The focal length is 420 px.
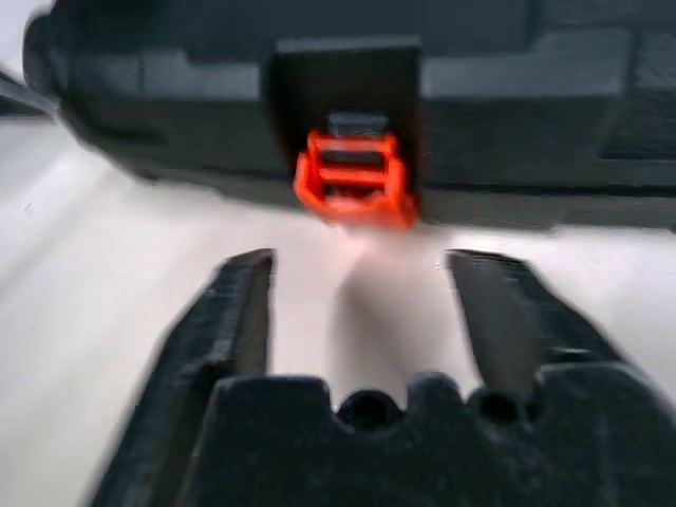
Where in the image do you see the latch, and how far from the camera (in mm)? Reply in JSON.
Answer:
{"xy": [354, 180], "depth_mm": 114}

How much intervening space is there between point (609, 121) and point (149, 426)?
4.06 inches

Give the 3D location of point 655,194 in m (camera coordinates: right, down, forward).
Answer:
(0.080, -0.014, 0.102)

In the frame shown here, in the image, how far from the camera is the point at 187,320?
0.226 feet

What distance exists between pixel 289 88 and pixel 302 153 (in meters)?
0.02

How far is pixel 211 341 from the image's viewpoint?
65mm

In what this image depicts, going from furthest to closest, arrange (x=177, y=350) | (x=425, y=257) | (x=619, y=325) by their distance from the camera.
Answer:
(x=425, y=257), (x=619, y=325), (x=177, y=350)

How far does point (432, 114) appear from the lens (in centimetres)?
9.4

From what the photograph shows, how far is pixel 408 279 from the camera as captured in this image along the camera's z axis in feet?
0.44

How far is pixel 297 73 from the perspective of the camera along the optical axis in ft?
0.35

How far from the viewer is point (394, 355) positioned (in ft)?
0.40

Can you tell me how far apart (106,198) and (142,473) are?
14.1 centimetres

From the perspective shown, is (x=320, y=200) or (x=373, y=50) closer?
(x=373, y=50)

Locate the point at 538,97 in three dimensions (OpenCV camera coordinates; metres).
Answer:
(0.042, -0.032, 0.085)

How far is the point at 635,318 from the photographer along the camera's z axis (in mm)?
113

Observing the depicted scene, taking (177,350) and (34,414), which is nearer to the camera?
(177,350)

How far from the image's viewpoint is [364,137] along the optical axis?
11.1 centimetres

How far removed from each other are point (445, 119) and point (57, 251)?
15.0 centimetres
